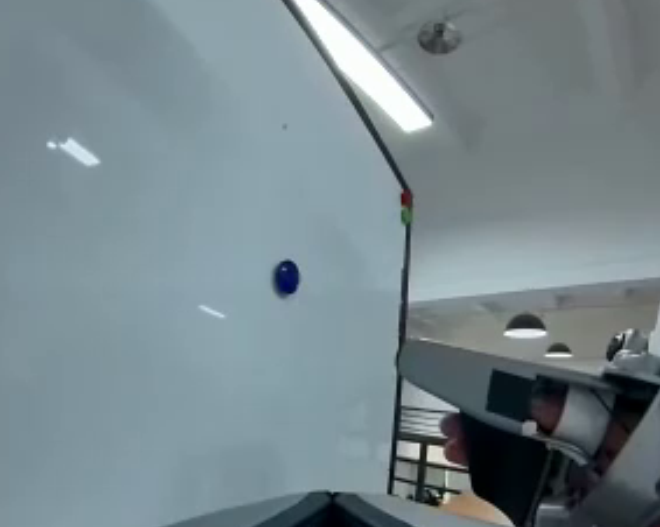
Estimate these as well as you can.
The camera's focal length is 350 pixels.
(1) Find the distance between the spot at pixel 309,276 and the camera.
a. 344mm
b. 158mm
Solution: a. 344mm
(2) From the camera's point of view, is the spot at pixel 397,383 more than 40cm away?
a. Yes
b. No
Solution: a. Yes
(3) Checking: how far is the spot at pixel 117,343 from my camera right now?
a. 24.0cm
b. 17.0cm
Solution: b. 17.0cm
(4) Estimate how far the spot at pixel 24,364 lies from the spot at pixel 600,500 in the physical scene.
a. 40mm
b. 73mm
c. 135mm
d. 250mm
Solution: d. 250mm
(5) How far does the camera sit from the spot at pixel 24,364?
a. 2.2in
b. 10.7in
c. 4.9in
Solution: c. 4.9in
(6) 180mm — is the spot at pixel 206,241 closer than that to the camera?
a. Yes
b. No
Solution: b. No
